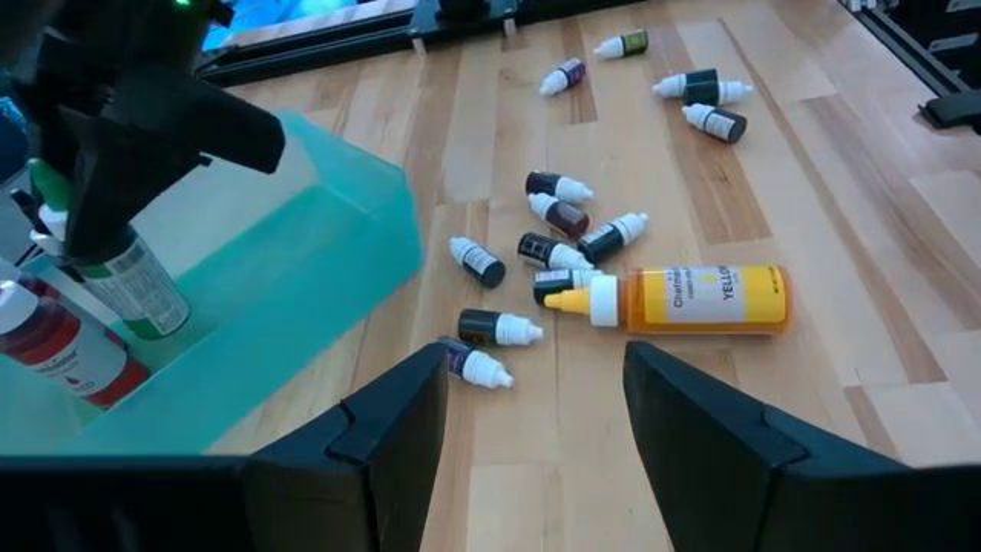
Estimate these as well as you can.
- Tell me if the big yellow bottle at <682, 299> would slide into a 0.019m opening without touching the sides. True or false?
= False.
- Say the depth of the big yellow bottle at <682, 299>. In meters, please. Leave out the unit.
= 0.245
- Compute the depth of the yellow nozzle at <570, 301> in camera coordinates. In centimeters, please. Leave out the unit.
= 27.3
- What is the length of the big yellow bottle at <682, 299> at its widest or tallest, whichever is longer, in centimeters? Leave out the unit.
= 12.1
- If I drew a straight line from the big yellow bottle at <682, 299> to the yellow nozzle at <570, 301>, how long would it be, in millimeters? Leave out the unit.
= 58
